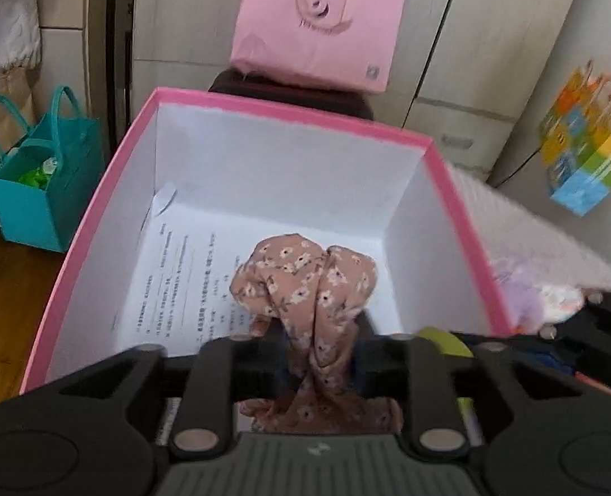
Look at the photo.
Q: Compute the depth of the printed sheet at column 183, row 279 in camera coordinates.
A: ~11.5 inches
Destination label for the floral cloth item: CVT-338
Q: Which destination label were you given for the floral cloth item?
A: The destination label for the floral cloth item is CVT-338.
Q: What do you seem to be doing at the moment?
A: I seem to be holding a bunched-up floral cloth item over an open box, either putting it in or taking it out.
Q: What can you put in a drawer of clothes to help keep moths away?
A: Cedar or lavender
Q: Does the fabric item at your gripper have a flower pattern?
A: Yes, small pale flowers.
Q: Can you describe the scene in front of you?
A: My black gripper is at a brown floral fabric item above an open white box with a pink rim, which has a sheet of printed text inside. Behind it are a pink bag-like item with a cartoon face and some pale cabinets. A teal bag sits off to the left, and a colourful blocky item is on the right.
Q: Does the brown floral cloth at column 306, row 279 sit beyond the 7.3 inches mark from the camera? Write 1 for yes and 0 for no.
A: 0
